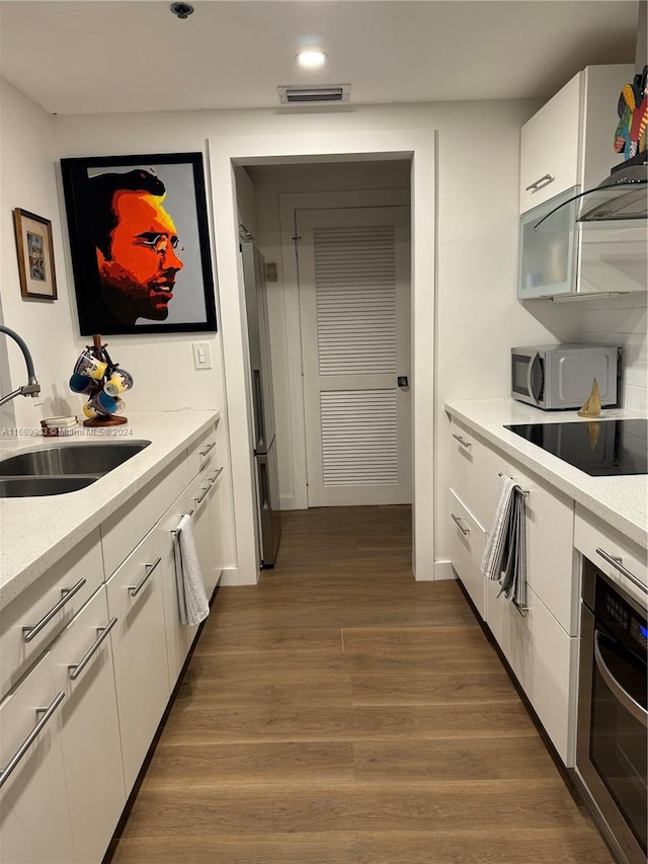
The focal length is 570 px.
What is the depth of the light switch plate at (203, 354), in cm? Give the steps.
Opposite edges: (201, 342), (203, 370)
Physical size ≈ 13.6 cm
Size in pixels = sqrt((203 - 201)^2 + (370 - 342)^2) = 28 px
Depth = focal length * physical size / size in pixels = 570 * 13.6 / 28 = 276.9 cm
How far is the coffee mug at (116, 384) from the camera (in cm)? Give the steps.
Opposite edges: (128, 372), (111, 396)
Physical size ≈ 12.6 cm
Size in pixels = sqrt((128 - 111)^2 + (396 - 372)^2) = 29 px
Depth = focal length * physical size / size in pixels = 570 * 12.6 / 29 = 247.7 cm
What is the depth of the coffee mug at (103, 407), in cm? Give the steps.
Opposite edges: (83, 406), (119, 406)
Physical size ≈ 15.4 cm
Size in pixels = 119 - 83 = 36 px
Depth = focal length * physical size / size in pixels = 570 * 15.4 / 36 = 243.8 cm
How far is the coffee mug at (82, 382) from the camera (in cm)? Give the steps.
Opposite edges: (69, 383), (96, 383)
Physical size ≈ 11.8 cm
Size in pixels = 96 - 69 = 27 px
Depth = focal length * physical size / size in pixels = 570 * 11.8 / 27 = 249.1 cm
